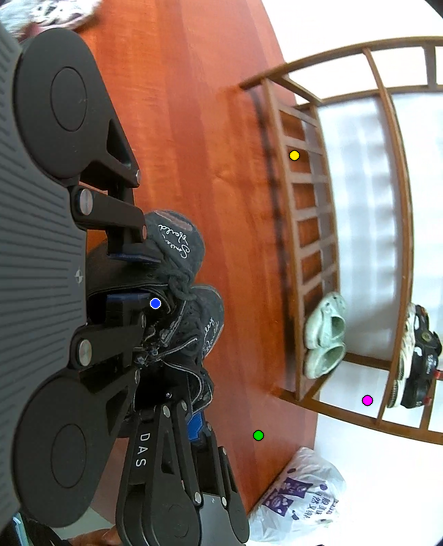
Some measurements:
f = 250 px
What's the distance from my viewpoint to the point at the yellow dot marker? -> Its depth is about 51.1 cm.
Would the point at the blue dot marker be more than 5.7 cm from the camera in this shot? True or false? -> True
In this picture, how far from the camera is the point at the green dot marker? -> It's 52.0 cm away.
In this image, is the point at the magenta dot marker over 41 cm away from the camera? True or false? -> True
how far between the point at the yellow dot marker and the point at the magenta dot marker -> It's about 73.0 cm.
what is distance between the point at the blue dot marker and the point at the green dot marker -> Roughly 54.2 cm.
